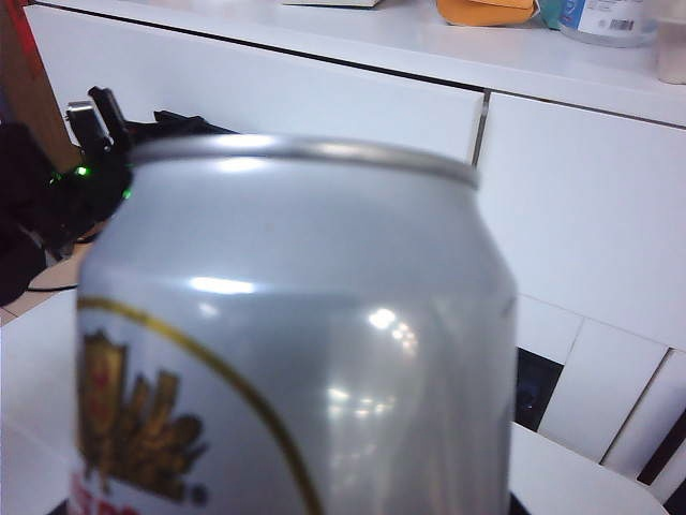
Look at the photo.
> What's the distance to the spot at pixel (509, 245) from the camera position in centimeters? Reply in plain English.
Somewhere near 45.8 cm.
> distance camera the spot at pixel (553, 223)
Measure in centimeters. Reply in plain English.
I'd estimate 42.4 cm.
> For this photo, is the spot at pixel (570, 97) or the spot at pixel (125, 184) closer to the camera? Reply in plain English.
The spot at pixel (570, 97) is closest.
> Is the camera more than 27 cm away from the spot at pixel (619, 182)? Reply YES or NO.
YES.
